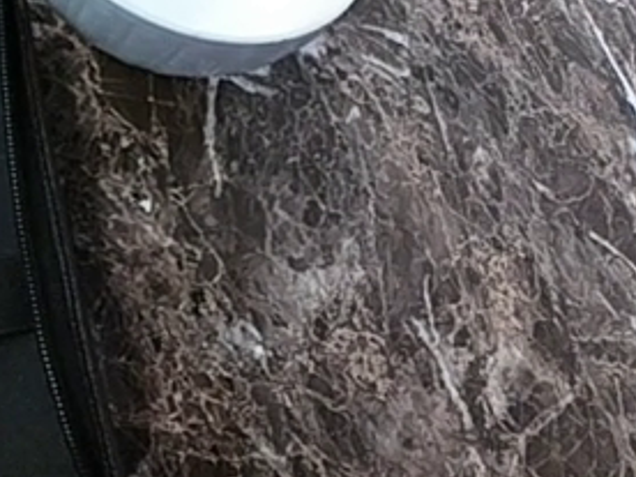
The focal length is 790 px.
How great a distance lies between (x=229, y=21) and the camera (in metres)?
0.27

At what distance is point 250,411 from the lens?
252mm

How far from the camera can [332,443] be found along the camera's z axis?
26.5 cm

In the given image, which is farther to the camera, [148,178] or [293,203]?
[293,203]

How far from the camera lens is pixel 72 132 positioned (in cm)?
24.6

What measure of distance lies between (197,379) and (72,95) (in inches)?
4.00

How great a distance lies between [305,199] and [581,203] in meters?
0.15

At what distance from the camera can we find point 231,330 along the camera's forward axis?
257mm

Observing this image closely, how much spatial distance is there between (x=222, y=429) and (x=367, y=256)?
8.6cm

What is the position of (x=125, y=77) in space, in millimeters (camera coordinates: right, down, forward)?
(-66, -55, 261)

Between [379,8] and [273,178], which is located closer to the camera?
[273,178]

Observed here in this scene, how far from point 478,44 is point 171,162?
0.560ft

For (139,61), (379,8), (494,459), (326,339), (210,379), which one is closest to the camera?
(139,61)

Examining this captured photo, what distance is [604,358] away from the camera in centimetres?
34.6

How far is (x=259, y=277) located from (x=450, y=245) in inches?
3.46

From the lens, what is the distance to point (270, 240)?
0.27 metres

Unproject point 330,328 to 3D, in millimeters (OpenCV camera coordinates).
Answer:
(5, 31, 276)

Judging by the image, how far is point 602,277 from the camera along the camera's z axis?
1.177 feet

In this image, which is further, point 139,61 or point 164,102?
point 164,102

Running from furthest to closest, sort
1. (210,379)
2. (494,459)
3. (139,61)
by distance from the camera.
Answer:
(494,459)
(210,379)
(139,61)

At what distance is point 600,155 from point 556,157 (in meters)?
0.04

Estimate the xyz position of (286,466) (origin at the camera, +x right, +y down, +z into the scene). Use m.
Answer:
(-0.009, 0.075, 0.253)

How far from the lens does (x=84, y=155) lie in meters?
0.25
